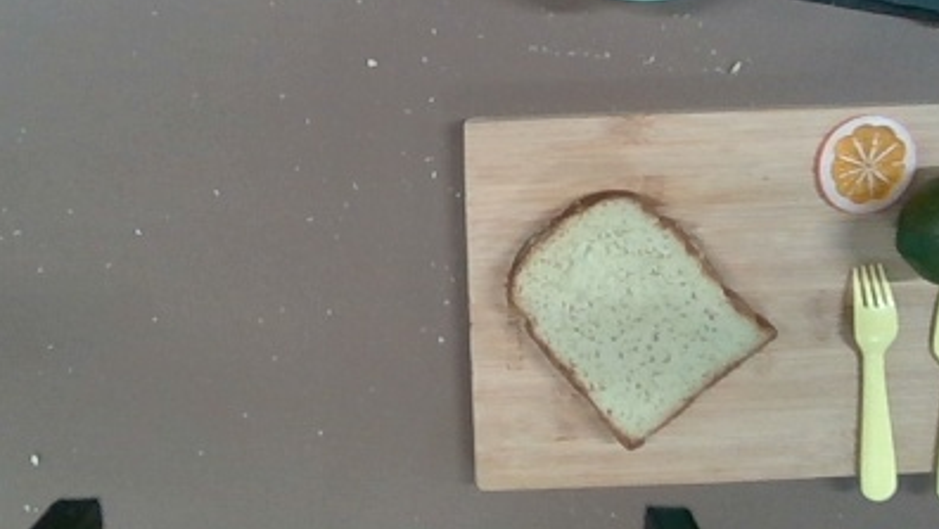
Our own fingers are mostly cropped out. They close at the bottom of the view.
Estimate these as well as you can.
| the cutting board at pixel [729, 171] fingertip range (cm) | 41.9 |
